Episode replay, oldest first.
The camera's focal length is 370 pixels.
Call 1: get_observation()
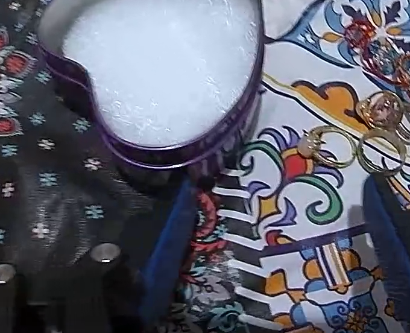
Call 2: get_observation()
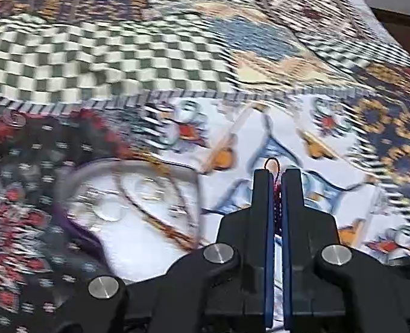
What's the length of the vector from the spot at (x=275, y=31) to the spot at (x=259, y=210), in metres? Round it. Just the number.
0.42
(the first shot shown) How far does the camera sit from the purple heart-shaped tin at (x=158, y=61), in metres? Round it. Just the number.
0.14
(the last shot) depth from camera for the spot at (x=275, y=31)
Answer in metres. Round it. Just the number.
0.47
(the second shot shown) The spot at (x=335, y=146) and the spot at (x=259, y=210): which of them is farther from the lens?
spot at (x=335, y=146)
